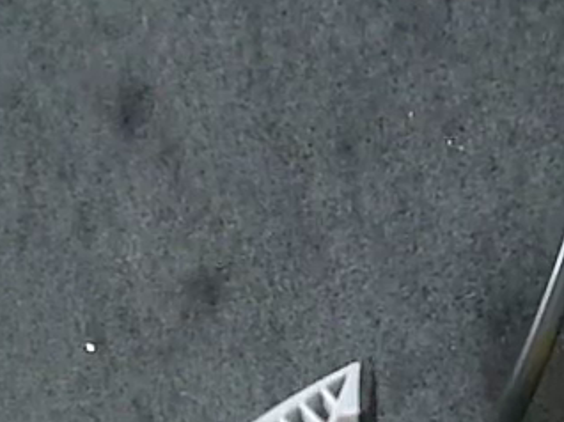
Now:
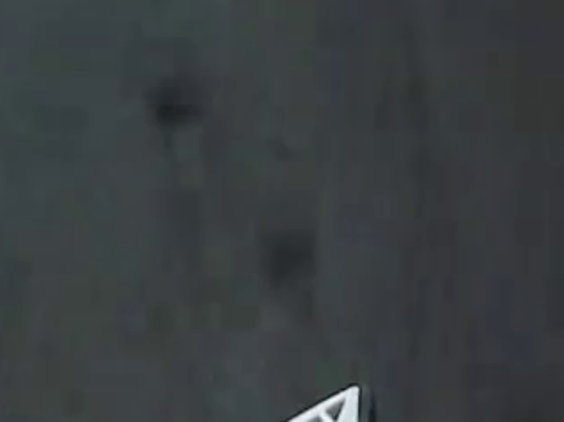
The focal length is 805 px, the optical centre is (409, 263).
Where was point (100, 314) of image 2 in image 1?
[0, 256]
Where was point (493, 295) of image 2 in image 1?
[349, 82]
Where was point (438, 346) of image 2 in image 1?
[314, 157]
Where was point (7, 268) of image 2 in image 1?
out of view
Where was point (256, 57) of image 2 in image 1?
out of view
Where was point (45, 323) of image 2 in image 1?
out of view
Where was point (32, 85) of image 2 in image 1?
out of view
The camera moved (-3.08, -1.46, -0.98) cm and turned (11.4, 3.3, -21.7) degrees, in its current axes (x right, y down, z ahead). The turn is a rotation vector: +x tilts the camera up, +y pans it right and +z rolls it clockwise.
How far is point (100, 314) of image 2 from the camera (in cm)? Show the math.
Same point in image 1: (0, 256)
Lens distortion: small
Corrected for the turn = (0, 256) rotated by (-11.4, -3.3, 21.7) degrees = (-56, 250)
Disparity in x = -56 − 100 = -156 px
Pixels from centre = -56 − 409 = -465 px
Depth = (focal length × move right − pixels from centre × move ahead) ÷ disparity = (805 × (-3.08) − (-465) × (-0.98)) ÷ (-156) = (-2479.4 − 455.7) ÷ (-156) = -2935.1 ÷ (-156) = 18.8 cm
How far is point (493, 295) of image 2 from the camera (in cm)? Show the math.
Same point in image 1: (349, 82)
Lens distortion: small
Corrected for the turn = (349, 82) rotated by (-11.4, -3.3, 21.7) degrees = (345, 223)
Disparity in x = 345 − 493 = -148 px
Pixels from centre = 345 − 409 = -64 px
Depth = (focal length × move right − pixels from centre × move ahead) ÷ disparity = (805 × (-3.08) − (-64) × (-0.98)) ÷ (-148) = (-2479.4 − 62.72) ÷ (-148) = -2542.12 ÷ (-148) = 17.2 cm
